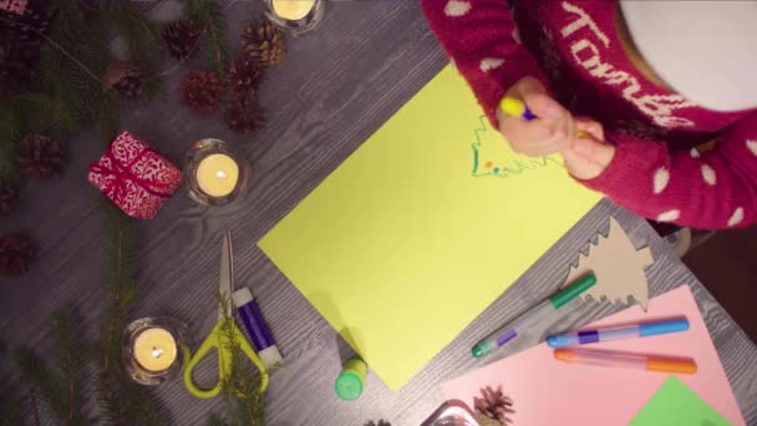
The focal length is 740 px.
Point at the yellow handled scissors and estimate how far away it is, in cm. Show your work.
Position in the image: (222, 333)
Endpoints: (216, 395), (230, 233)
Apparent span = sqrt((230 - 216)^2 + (395 - 233)^2) = 163 px
Real span: about 16.9 cm
Depth = focal length * real span / apparent span = 740 * 16.9 / 163 = 76.7 cm
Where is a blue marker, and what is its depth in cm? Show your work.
Position in the image: (618, 333)
Endpoints: (547, 343), (687, 324)
Apparent span = sqrt((687 - 547)^2 + (343 - 324)^2) = 141 px
Real span: about 14.7 cm
Depth = focal length * real span / apparent span = 740 * 14.7 / 141 = 77.1 cm
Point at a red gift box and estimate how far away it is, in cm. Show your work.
Position in the image: (135, 177)
Endpoints: (102, 156), (169, 197)
Apparent span = sqrt((169 - 102)^2 + (197 - 156)^2) = 79 px
Real span: about 7.8 cm
Depth = focal length * real span / apparent span = 740 * 7.8 / 79 = 73.1 cm
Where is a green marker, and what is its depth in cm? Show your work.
Position in the image: (533, 317)
Endpoints: (473, 355), (595, 277)
Apparent span = sqrt((595 - 473)^2 + (355 - 277)^2) = 145 px
Real span: about 15.1 cm
Depth = focal length * real span / apparent span = 740 * 15.1 / 145 = 77.1 cm
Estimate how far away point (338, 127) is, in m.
0.781
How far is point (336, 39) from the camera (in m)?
0.781
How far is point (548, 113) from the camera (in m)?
0.646
